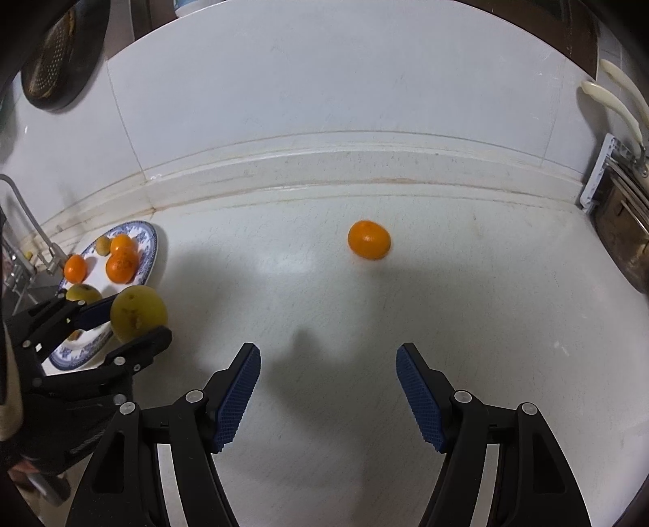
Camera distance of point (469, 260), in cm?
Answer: 20.2 centimeters
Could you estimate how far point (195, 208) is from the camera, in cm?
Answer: 27.8 centimeters
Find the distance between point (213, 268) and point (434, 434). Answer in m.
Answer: 0.210 meters
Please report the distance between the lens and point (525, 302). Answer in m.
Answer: 0.169 meters
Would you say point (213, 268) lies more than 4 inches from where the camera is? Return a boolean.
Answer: true
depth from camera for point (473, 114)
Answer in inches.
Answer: 8.3 inches
